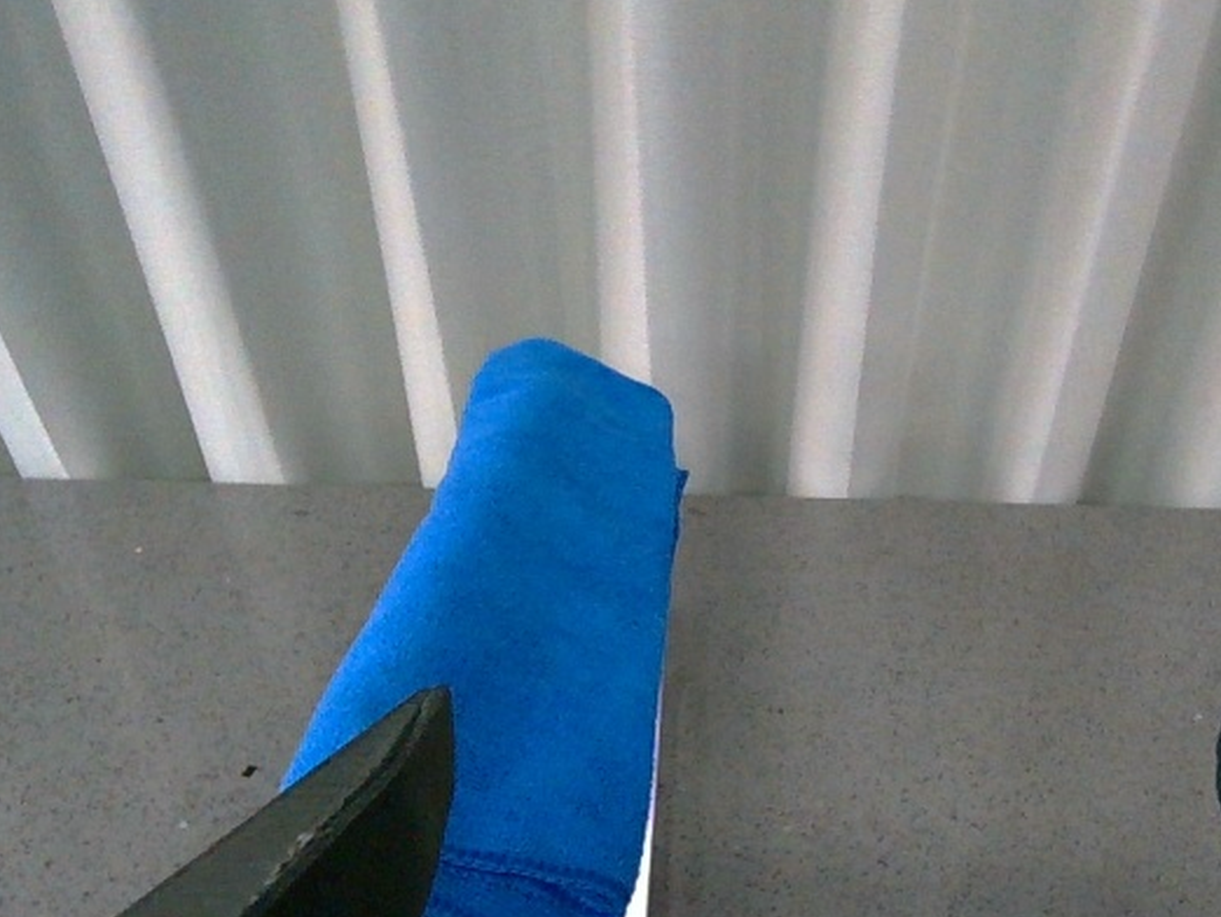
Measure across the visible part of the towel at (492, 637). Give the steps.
Real size ≈ 10.7 cm
Edge pixels: (385, 586), (655, 716)
Size in the image = sqrt((655 - 385)^2 + (716 - 586)^2) = 300 px
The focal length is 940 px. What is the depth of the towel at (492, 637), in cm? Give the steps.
Depth = focal length * real size / size in the image = 940 * 10.7 / 300 = 33.5 cm
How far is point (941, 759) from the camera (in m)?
0.480
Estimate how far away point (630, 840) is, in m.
0.282
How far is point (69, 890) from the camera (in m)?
0.393
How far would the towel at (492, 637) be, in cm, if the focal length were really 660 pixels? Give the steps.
Depth = focal length * real size / size in the image = 660 * 10.7 / 300 = 23.5 cm
